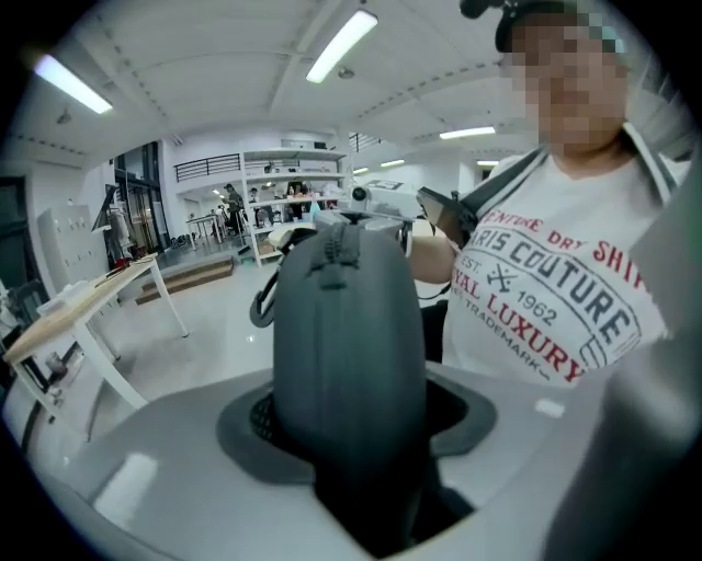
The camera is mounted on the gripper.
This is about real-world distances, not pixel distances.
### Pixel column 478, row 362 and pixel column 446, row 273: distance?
19.6 cm.

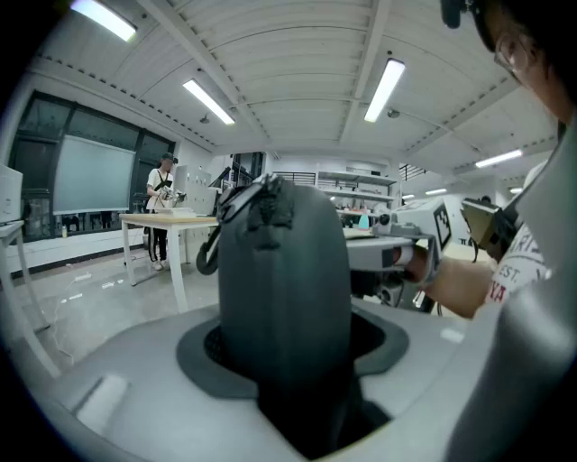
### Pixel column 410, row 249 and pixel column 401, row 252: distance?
1.6 cm.

